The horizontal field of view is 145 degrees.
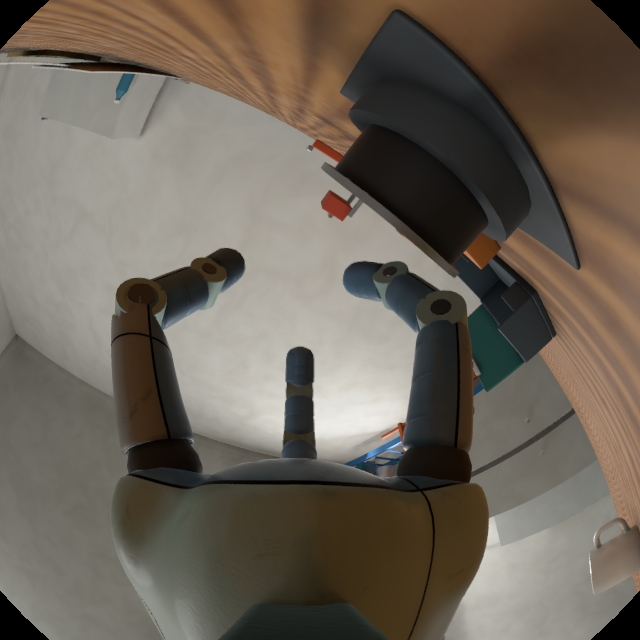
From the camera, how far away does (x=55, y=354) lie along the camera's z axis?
2.42 meters

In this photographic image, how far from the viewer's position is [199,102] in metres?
1.02

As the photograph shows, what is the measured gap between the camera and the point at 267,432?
3515mm

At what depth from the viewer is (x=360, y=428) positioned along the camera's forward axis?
138.22 inches

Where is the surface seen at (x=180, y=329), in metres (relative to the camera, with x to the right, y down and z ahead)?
(-1.337, 0.091, 2.166)

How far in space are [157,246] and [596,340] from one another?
7.165 feet

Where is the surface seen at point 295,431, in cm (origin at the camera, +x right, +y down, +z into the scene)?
(-1.4, 6.2, 13.0)

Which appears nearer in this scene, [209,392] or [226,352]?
[226,352]

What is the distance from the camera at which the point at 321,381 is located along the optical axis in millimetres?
2703

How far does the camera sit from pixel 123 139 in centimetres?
105.4

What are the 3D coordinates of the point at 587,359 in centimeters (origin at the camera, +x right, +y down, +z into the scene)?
(23.8, 3.5, 13.1)

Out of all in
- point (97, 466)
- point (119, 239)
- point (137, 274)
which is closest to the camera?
point (119, 239)

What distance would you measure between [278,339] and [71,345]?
309.0 centimetres

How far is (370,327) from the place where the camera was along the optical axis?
2227 millimetres

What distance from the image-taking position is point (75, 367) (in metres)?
2.59

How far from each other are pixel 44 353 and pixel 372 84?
5304 millimetres

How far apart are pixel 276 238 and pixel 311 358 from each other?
1.66m

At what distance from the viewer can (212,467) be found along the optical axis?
11.125 feet

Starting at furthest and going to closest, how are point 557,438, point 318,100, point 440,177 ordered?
point 557,438
point 318,100
point 440,177

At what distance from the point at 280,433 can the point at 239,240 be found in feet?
9.69

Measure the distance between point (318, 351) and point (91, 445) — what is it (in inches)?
146.77

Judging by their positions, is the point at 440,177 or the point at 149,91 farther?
the point at 149,91

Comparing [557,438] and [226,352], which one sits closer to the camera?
[557,438]
